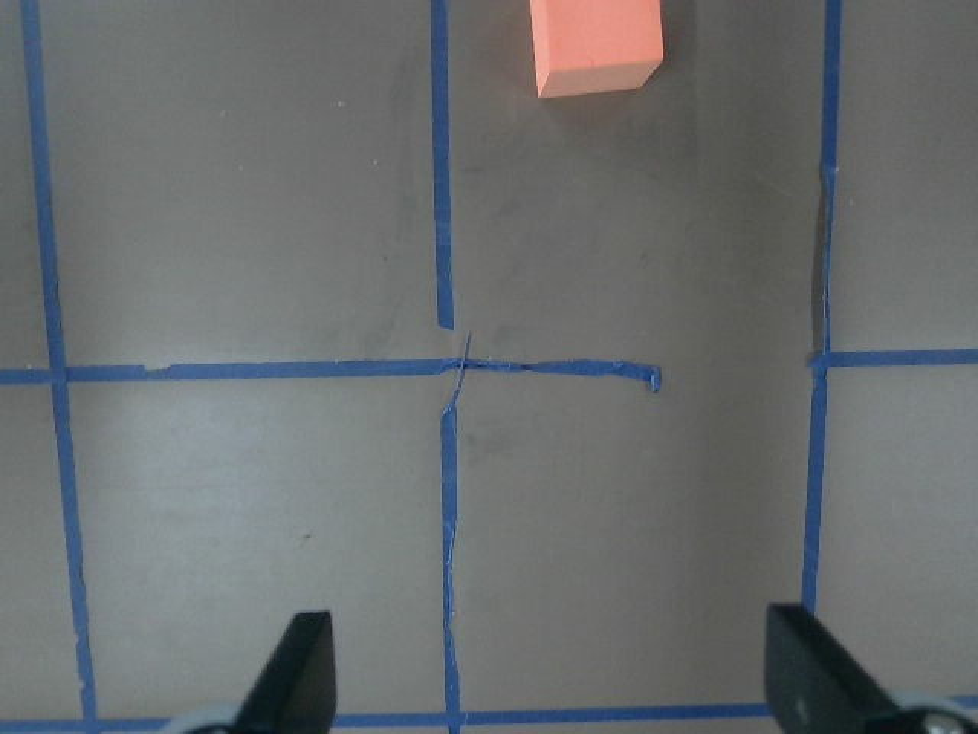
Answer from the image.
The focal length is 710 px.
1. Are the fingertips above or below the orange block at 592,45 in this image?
below
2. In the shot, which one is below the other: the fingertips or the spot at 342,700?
the spot at 342,700
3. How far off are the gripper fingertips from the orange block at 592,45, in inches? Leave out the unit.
12.2
